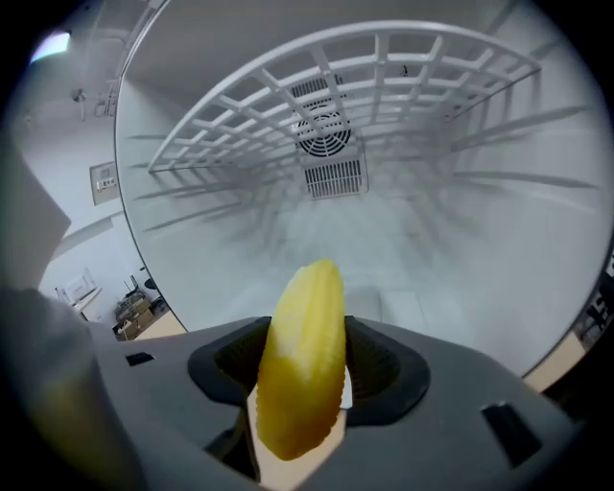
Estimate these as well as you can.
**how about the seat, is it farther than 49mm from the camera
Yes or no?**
no seat in view

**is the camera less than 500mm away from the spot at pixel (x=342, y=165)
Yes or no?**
yes

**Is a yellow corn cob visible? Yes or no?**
yes

